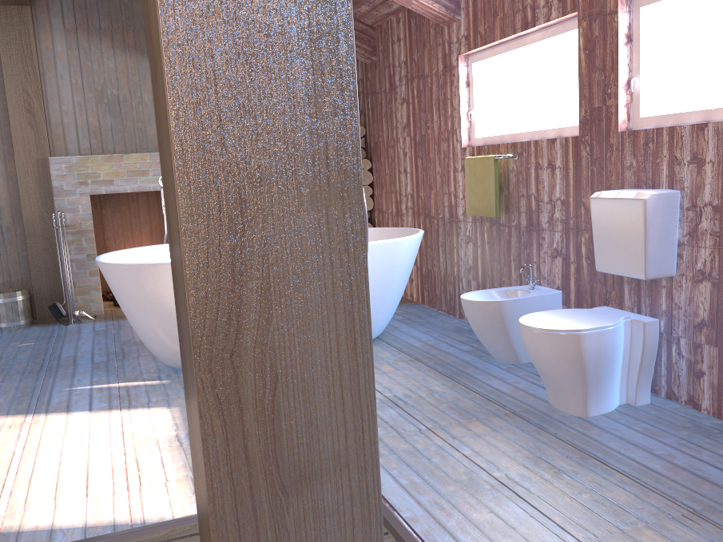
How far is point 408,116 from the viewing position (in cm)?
541

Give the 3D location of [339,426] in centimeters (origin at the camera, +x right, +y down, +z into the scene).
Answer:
(-3, 23, 103)

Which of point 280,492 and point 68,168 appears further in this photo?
point 68,168

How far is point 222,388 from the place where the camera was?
0.97 meters

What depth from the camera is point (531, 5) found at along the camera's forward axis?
12.2ft

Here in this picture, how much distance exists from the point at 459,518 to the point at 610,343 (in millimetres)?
1094

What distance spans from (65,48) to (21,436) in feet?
12.4

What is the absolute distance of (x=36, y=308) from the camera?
5844mm

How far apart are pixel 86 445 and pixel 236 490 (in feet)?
7.28

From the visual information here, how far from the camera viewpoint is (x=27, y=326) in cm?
560

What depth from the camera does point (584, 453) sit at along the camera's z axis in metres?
2.54

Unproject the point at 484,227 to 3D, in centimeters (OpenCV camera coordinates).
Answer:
(78, -27, 446)

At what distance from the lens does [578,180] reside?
3500 millimetres

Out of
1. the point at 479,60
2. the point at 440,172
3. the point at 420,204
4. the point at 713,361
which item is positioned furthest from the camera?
the point at 420,204

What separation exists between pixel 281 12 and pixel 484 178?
337cm

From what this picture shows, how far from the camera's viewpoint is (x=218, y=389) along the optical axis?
38.2 inches

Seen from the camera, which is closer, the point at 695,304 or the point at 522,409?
the point at 695,304

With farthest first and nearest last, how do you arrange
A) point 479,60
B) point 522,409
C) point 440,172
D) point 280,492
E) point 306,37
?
point 440,172 > point 479,60 > point 522,409 > point 280,492 > point 306,37

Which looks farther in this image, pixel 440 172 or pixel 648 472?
pixel 440 172

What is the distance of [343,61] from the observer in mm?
973

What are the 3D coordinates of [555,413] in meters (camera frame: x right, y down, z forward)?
(0.82, 0.60, 2.96)

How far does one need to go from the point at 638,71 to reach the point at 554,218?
2.90 ft

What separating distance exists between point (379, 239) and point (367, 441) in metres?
3.89
